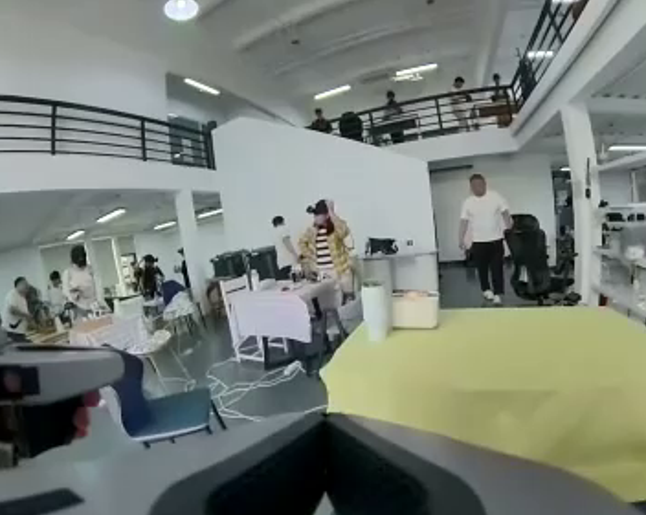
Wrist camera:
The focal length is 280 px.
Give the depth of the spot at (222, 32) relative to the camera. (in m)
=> around 5.475 m
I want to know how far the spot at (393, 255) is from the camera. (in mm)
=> around 3875 mm
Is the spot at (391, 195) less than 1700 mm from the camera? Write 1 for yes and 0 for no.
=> 0
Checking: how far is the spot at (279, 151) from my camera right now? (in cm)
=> around 479.1 cm
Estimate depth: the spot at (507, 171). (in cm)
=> around 551.8 cm
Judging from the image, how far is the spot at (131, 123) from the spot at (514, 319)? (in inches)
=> around 226.6 in
